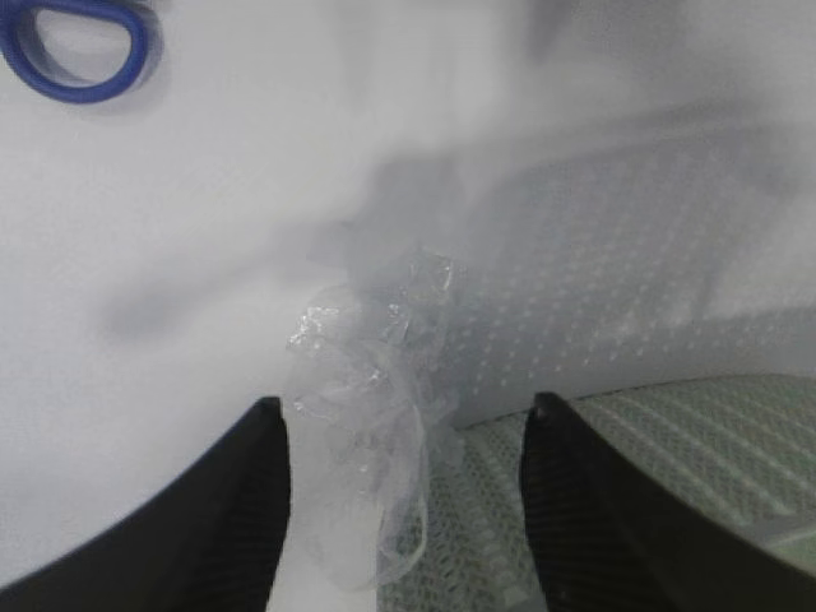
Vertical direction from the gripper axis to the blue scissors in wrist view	up
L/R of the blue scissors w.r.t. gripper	left
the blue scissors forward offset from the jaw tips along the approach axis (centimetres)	7
